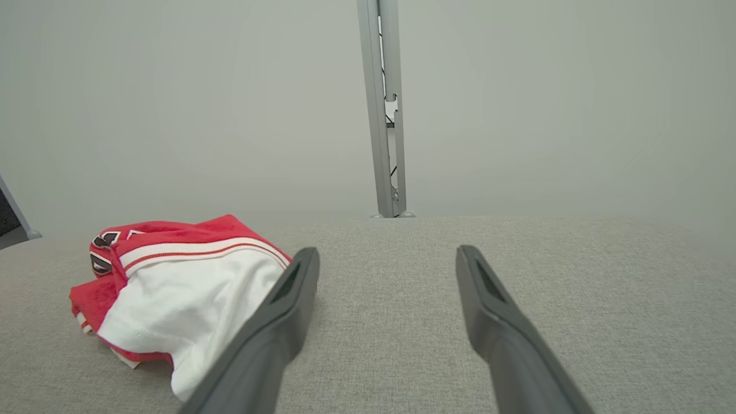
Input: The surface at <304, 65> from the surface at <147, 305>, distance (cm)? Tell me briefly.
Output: Just about 55.5 cm.
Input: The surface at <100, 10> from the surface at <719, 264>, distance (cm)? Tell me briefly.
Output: Just about 104.6 cm.
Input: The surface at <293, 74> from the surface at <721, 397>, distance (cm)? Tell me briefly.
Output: Just about 71.5 cm.
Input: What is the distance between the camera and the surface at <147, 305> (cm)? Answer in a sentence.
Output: That's 22.8 cm.
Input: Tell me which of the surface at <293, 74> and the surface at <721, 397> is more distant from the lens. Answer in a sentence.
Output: It's the surface at <293, 74>.
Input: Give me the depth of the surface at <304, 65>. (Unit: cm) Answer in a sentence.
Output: I'd estimate 66.6 cm.
